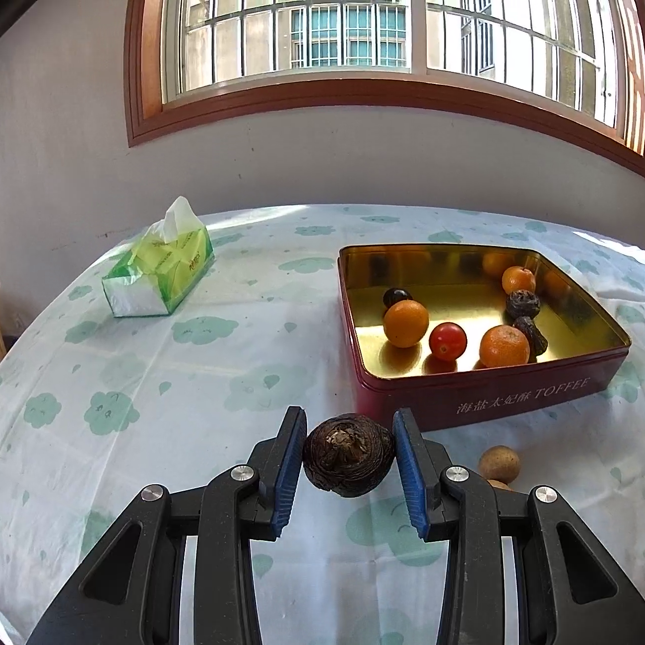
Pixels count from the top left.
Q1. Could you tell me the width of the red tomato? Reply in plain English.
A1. I'd estimate 3.0 centimeters.

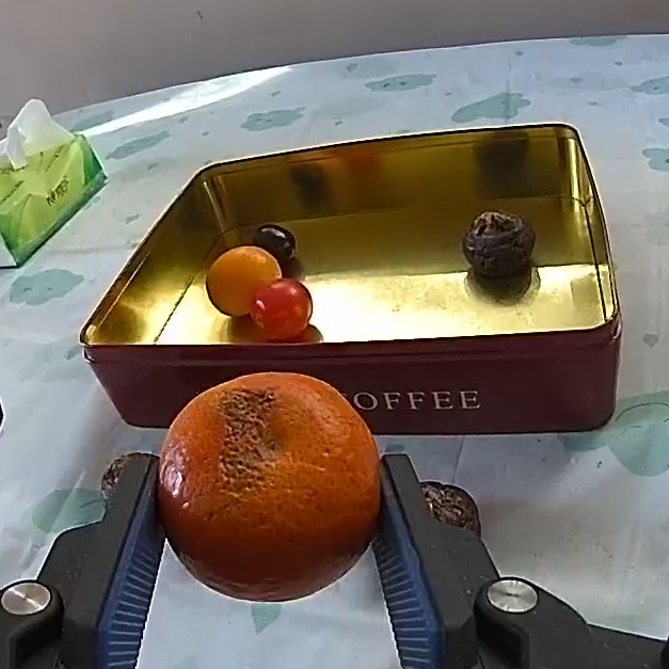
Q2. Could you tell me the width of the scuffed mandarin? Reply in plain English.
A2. I'd estimate 3.7 centimeters.

